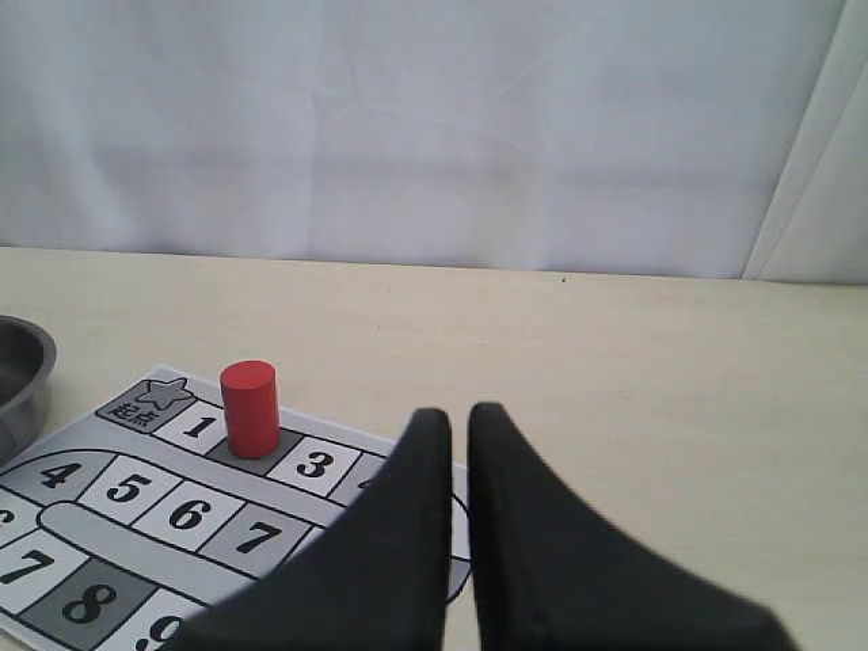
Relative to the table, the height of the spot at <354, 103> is 16.8 cm.
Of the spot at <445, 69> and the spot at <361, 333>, the spot at <445, 69> is higher.
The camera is 29.4 cm above the table.
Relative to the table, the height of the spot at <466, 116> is 16.0 cm.
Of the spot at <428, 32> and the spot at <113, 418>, the spot at <113, 418> is lower.
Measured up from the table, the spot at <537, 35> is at 23.7 cm.
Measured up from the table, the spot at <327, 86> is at 18.3 cm.
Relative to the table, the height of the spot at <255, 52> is 21.0 cm.
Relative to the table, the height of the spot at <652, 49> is 22.9 cm.
